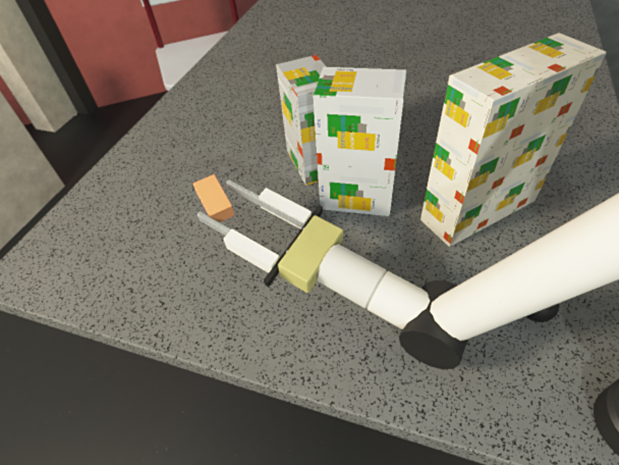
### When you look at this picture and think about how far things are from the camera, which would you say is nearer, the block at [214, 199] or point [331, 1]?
The block at [214, 199].

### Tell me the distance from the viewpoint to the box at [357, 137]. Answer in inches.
Approx. 19.9 inches.

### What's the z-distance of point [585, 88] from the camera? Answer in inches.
Approx. 18.2 inches.

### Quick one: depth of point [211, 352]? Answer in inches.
Approx. 18.7 inches.

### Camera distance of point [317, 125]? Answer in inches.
Approx. 19.9 inches.

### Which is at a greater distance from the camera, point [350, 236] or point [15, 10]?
Point [15, 10].

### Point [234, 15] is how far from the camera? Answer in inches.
Approx. 78.0 inches.

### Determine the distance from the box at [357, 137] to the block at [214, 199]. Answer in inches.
Approx. 7.5 inches.

